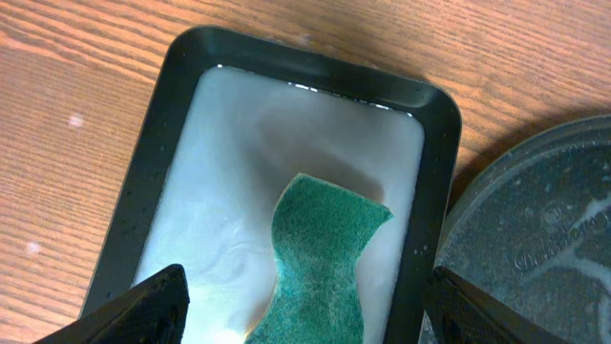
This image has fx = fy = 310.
Q1. is the green sponge left of the jaws
A1. No

Q2. Does the small rectangular tray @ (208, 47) sit on the left-hand side of the gripper in this picture?
A2. Yes

Q3. Along the direction of approach, how far does the green sponge lie ahead of the tips, in cm? Round it. Tell me briefly.
A3. Around 9 cm forward.

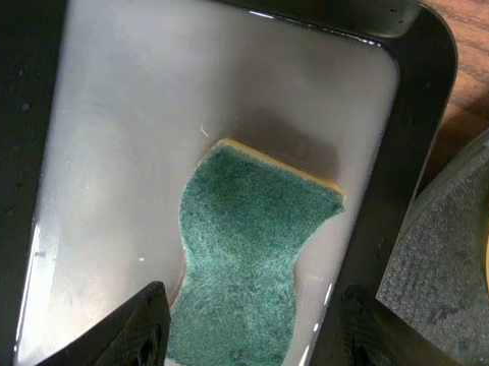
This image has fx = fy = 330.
Q4. Along the direction of approach, how far does the green sponge lie ahead of the tips, in cm? Round it. Tell me briefly.
A4. Around 6 cm forward.

